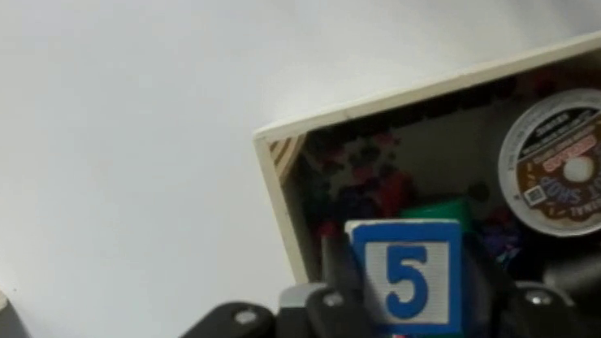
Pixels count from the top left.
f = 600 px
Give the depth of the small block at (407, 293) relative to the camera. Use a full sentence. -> From where the picture was taken, the small block at (407, 293) is about 6.4 in away.
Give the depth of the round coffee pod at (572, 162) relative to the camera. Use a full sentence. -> From where the picture was taken, the round coffee pod at (572, 162) is about 7.7 in away.
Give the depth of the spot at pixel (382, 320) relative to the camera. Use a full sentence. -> From where the picture was taken, the spot at pixel (382, 320) is about 6.4 in away.
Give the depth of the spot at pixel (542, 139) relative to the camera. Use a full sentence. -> From where the picture was taken, the spot at pixel (542, 139) is about 7.7 in away.
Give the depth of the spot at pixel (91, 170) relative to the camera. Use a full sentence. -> From where the picture was taken, the spot at pixel (91, 170) is about 10.2 in away.
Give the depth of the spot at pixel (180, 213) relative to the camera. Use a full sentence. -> From where the picture was taken, the spot at pixel (180, 213) is about 10.2 in away.
